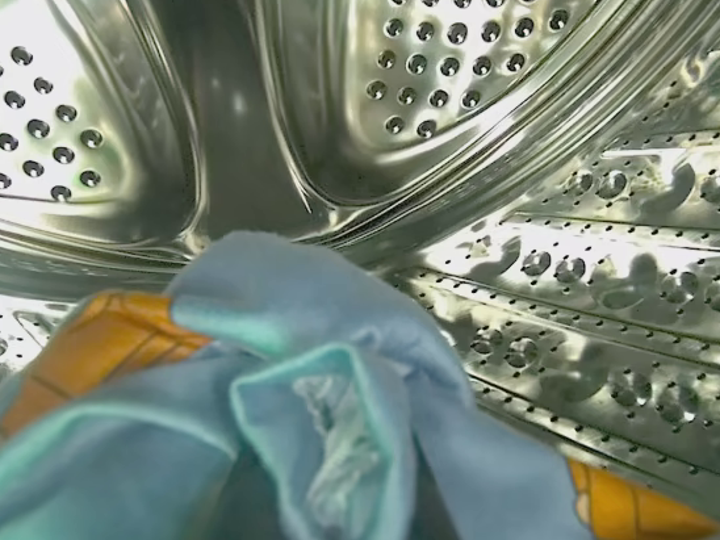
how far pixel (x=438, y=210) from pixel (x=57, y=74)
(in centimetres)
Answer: Approximately 19.4 cm.
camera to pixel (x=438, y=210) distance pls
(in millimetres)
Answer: Approximately 343 mm.
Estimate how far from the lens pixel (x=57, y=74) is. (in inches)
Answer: Approximately 11.1 in.
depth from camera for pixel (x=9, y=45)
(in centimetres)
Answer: Approximately 27.0 cm.
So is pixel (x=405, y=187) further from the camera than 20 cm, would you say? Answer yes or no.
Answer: Yes.
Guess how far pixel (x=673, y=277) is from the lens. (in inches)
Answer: Approximately 10.1 in.
